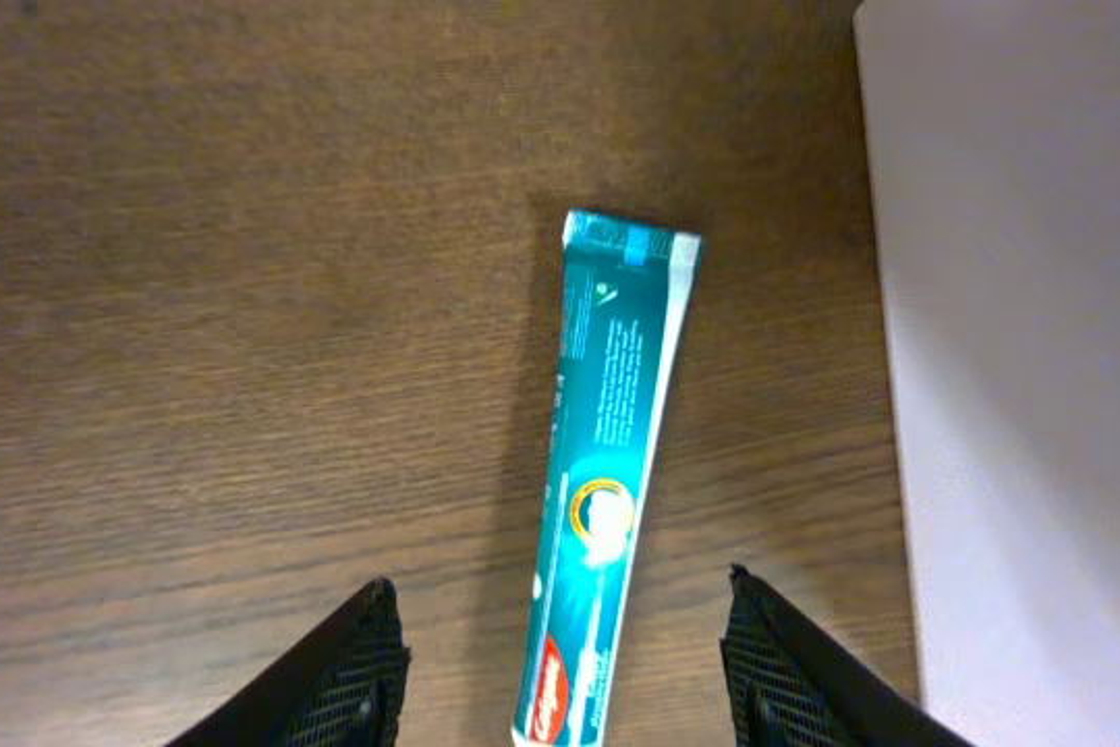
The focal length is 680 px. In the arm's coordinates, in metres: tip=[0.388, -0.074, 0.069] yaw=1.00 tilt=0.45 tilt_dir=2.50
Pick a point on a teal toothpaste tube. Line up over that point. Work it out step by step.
Teal toothpaste tube: pixel (631, 262)
Spot straight below the gripper: (555, 518)
Offset right in the picture ≈ 0.018 m
Offset up in the picture ≈ 0.061 m
Picture right, in the arm's axes = (cos(yaw), sin(yaw)) = (cos(1.00), sin(1.00)) = (0.540, 0.841)
Picture up, in the arm's axes = (-sin(yaw), cos(yaw)) = (-0.841, 0.540)
Move = offset right × picture right + offset up × picture up = 0.018 × (0.540, 0.841) + 0.061 × (-0.841, 0.540) = (-0.042, 0.048) m
Goal = tip + move = (0.388, -0.074) + (-0.042, 0.048) = (0.346, -0.026) m
Length of the move = √((-0.042)² + 0.048²) = 0.064 m
Lined up before moving (within 0.02 m)? 0.064 ≥ 0.02, so no
